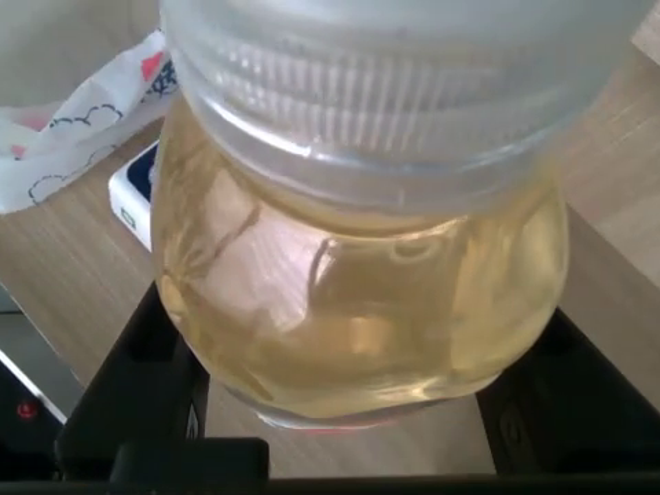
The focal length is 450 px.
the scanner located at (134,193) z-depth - 32.0 cm.
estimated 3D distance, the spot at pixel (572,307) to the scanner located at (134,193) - 42.6 cm.
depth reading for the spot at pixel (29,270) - 33.1 cm.
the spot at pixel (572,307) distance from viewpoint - 46.9 cm.
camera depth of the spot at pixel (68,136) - 29.7 cm.
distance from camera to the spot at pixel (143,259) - 36.5 cm.
